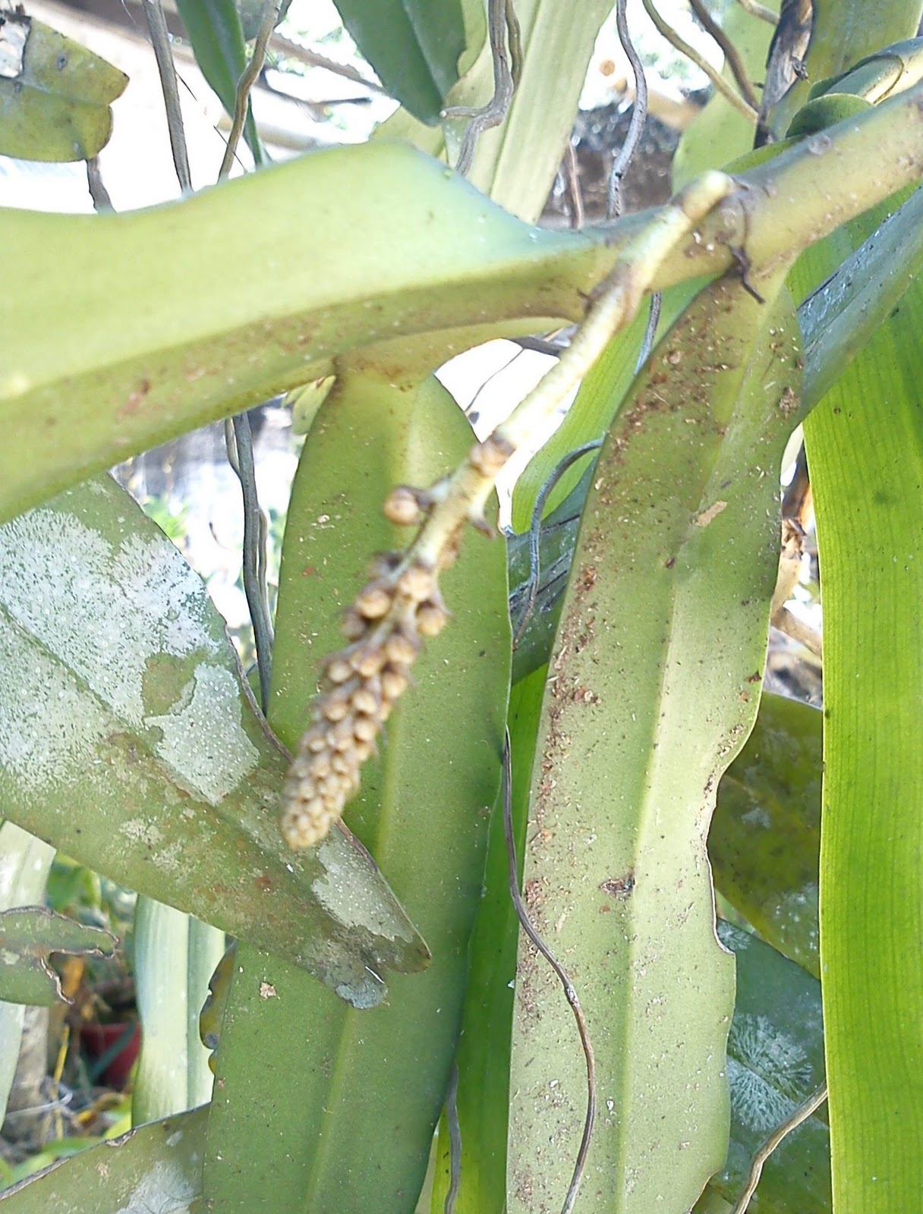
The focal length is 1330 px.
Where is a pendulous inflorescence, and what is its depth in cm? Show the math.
Position in the image: (362, 679)
Endpoints: (297, 850), (420, 493)
Apparent span = sqrt((420 - 297)^2 + (850 - 493)^2) = 378 px
Physical span: about 5.5 cm
Depth = focal length * physical span / apparent span = 1330 * 5.5 / 378 = 19.4 cm
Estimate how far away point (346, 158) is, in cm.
20.8
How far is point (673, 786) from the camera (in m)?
0.283
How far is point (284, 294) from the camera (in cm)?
20.1
